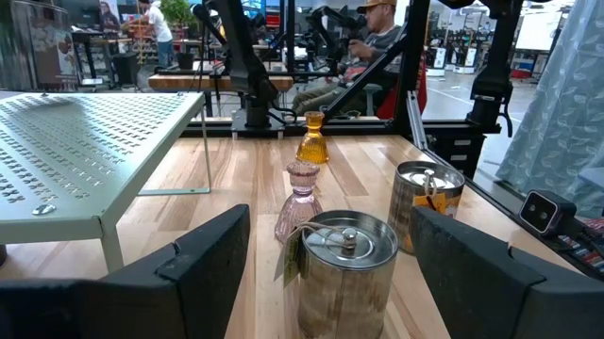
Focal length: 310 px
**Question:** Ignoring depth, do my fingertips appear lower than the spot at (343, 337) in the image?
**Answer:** No.

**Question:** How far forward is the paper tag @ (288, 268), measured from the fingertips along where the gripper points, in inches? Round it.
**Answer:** About 5 inches.

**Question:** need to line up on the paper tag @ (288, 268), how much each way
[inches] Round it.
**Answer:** Left by 1 inch, down by 5 inches.

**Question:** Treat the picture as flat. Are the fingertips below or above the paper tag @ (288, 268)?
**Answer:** In the picture, the fingertips are above the paper tag @ (288, 268).

